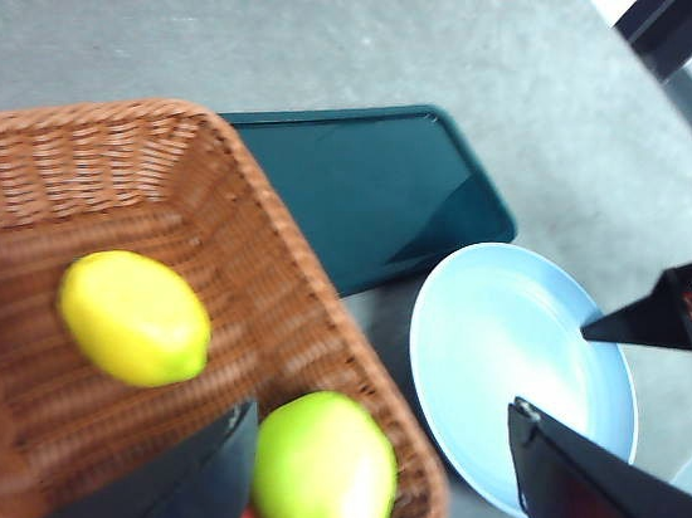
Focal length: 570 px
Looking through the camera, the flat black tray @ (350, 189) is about 18 in away.
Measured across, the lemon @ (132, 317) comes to 3 in.
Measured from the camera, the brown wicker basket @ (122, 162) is 13 in away.
